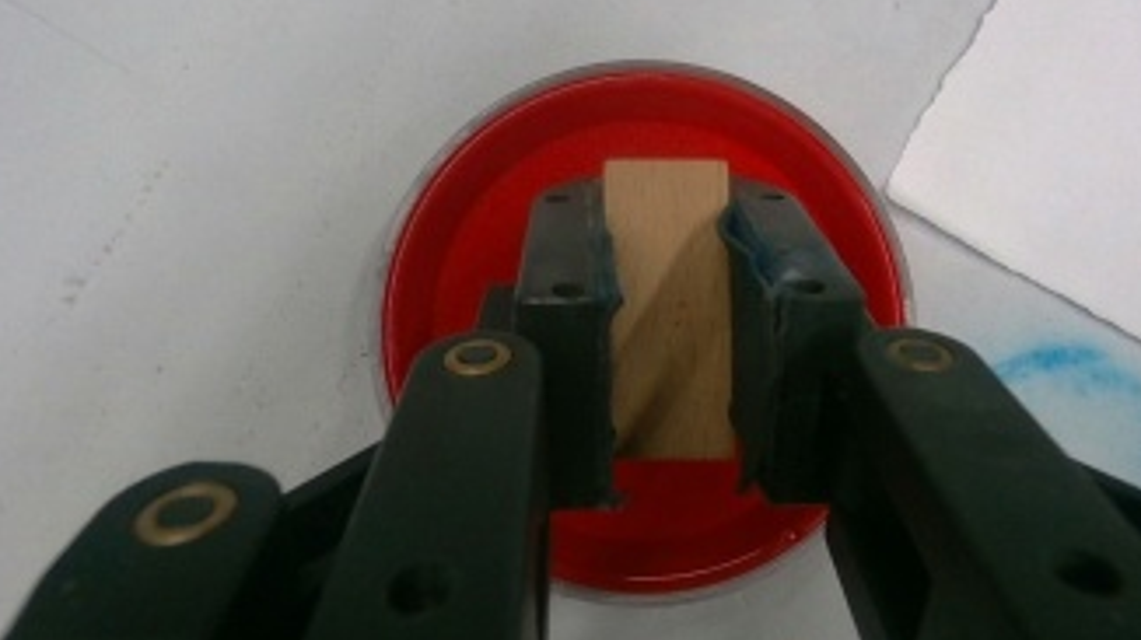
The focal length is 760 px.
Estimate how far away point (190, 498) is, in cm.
6.1
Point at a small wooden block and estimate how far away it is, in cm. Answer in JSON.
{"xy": [663, 194], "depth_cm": 9.7}
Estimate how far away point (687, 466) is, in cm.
10.7
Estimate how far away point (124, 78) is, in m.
0.127
